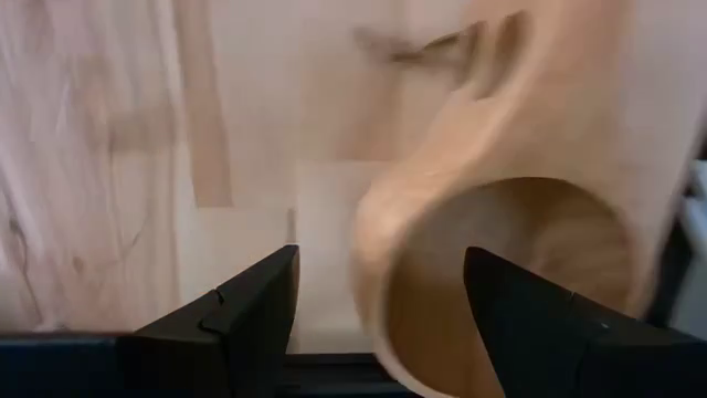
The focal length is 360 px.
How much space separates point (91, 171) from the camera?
15.3 cm

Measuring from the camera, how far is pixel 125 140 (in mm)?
150

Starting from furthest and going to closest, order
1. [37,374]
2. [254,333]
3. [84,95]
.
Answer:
1. [84,95]
2. [254,333]
3. [37,374]

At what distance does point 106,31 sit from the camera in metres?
0.136

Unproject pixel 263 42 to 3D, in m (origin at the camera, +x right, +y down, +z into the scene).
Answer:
(-0.037, -0.063, 0.141)

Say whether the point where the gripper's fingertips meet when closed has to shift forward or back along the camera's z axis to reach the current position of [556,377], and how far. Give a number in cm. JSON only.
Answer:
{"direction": "back", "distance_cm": 4.4}

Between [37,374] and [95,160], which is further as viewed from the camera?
[95,160]

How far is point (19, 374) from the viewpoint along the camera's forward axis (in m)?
0.035

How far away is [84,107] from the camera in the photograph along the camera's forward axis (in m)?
0.144

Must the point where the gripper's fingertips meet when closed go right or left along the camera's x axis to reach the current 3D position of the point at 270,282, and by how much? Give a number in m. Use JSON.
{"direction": "left", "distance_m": 0.029}

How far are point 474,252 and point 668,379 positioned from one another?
0.179 ft

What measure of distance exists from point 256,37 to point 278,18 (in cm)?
1.1

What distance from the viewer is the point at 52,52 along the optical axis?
0.448 ft

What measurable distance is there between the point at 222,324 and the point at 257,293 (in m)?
0.012

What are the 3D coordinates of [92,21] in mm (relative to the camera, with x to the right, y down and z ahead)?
(-100, -68, 134)

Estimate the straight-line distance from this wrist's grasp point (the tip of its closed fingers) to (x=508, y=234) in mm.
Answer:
66

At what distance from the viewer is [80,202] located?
6.17 inches

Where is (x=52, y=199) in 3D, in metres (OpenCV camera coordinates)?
(-0.133, -0.001, 0.155)

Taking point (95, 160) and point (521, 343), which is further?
point (95, 160)

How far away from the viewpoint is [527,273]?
0.084m

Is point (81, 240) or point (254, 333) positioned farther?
point (81, 240)

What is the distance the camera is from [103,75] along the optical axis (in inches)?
5.53

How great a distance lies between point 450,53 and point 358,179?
66 mm

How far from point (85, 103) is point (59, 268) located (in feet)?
0.263

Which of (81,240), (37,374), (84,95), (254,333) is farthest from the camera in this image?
(81,240)

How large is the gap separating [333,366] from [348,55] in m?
0.150

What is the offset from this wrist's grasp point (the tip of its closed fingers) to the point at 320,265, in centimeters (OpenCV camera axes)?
(-2.7, 1.2, 6.6)
